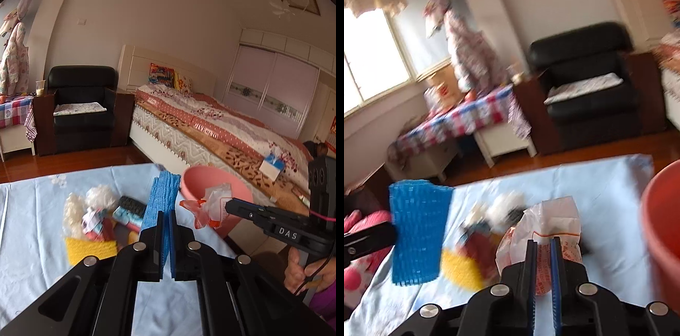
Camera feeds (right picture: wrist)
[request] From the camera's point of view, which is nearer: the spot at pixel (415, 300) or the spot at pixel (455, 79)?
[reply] The spot at pixel (415, 300).
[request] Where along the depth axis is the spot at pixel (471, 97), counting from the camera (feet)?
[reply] Around 5.4 feet.
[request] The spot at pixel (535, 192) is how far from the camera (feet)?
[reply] Around 1.4 feet.
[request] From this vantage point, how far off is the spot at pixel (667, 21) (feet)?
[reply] Around 4.1 feet.
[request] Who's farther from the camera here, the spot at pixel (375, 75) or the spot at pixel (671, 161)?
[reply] The spot at pixel (375, 75).
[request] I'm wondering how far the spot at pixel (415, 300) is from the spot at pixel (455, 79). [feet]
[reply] Around 5.9 feet.
